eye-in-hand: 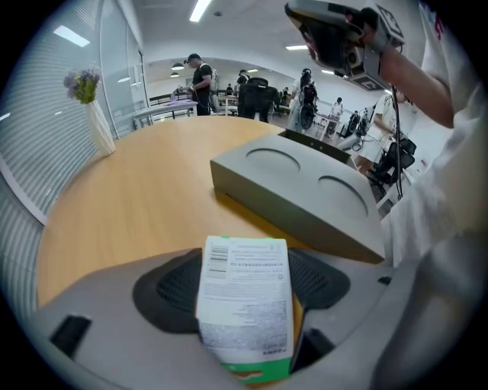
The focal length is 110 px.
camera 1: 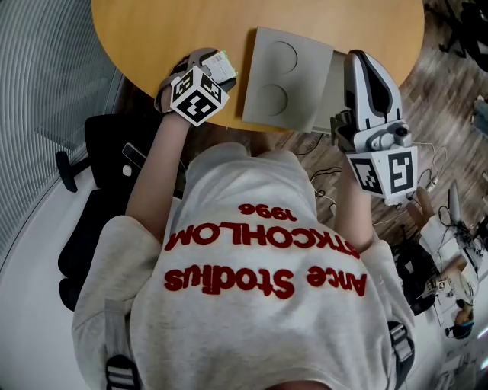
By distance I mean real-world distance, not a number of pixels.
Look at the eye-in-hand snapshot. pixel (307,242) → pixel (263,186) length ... 10.2 cm
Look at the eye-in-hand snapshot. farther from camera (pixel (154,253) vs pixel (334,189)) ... pixel (334,189)
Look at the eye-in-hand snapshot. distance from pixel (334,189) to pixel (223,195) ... 18.7 cm
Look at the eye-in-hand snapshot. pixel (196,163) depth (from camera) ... 25.3 cm
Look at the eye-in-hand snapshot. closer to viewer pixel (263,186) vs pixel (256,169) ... pixel (263,186)
